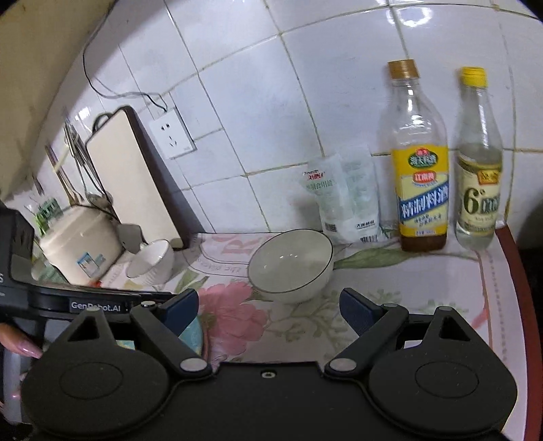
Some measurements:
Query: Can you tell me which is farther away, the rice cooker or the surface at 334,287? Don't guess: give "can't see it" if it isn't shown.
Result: rice cooker
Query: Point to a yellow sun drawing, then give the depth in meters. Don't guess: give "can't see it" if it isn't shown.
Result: can't see it
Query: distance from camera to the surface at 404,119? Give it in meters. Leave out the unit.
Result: 0.241
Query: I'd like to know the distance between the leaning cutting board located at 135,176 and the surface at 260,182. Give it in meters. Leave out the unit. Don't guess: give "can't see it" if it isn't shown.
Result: 0.304
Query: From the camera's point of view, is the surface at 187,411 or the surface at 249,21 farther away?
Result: surface at 249,21
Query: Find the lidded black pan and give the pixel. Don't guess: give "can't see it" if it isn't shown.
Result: can't see it
